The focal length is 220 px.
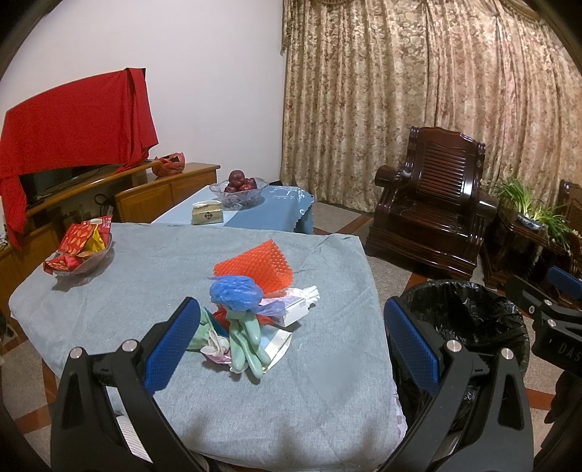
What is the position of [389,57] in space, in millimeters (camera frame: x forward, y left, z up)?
(1481, -941, 1761)

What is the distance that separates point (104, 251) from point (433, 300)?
900mm

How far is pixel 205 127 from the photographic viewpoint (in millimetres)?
1784

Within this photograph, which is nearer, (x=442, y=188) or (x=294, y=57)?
(x=442, y=188)

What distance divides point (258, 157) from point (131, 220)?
165.0cm

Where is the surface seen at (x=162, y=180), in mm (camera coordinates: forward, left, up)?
(1263, 861, 385)

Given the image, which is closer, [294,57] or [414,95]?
[414,95]

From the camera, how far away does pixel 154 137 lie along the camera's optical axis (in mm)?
1186

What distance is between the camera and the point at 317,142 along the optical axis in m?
2.346

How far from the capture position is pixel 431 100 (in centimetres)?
140.8

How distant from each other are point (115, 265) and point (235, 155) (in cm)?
191.5

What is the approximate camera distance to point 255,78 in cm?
197.9

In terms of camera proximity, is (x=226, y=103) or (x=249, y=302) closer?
(x=249, y=302)

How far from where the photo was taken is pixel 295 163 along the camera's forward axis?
2649mm

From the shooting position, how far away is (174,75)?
1316 millimetres

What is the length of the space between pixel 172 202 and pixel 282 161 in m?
1.713

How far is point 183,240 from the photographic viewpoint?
671mm

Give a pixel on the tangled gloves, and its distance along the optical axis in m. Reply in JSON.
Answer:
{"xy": [247, 341], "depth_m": 0.301}
